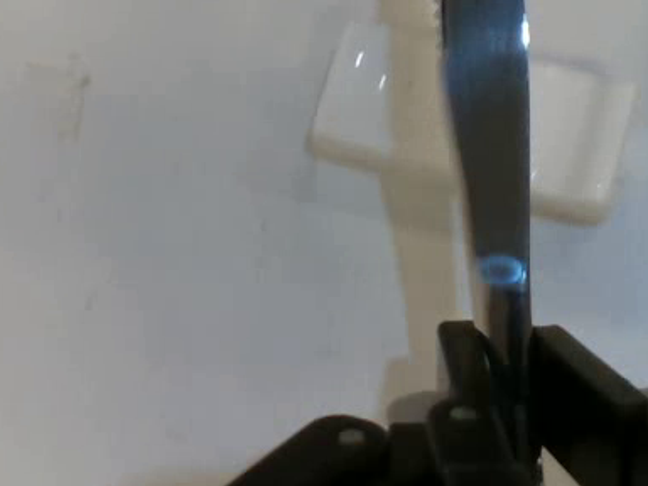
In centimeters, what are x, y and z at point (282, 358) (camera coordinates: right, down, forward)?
(-1.0, 2.9, 25.8)

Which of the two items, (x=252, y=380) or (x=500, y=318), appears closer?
(x=500, y=318)

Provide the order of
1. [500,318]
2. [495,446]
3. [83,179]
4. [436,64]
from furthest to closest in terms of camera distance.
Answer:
1. [83,179]
2. [436,64]
3. [500,318]
4. [495,446]

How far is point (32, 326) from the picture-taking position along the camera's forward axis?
27.2cm

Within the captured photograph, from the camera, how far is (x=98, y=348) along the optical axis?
268 mm

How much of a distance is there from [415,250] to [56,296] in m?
0.096

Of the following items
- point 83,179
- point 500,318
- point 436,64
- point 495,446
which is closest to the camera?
point 495,446

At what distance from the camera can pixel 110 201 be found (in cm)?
27.3

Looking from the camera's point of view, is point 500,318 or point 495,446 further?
point 500,318

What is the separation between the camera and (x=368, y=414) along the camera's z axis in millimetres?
252

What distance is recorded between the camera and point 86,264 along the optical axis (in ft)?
0.891

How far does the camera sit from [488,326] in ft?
0.575

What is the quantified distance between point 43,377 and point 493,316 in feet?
0.462

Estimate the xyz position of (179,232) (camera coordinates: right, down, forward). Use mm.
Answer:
(-38, -3, 268)

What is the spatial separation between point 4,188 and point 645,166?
6.63 inches

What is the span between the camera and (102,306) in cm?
26.9

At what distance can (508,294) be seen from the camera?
0.174 m

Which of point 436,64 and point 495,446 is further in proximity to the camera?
point 436,64

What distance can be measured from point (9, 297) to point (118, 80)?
6.5 cm

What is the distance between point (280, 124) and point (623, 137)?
0.087 metres

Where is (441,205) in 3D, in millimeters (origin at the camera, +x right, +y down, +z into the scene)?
(30, -10, 256)

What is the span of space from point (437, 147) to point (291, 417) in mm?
76

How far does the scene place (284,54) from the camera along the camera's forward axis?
0.887ft
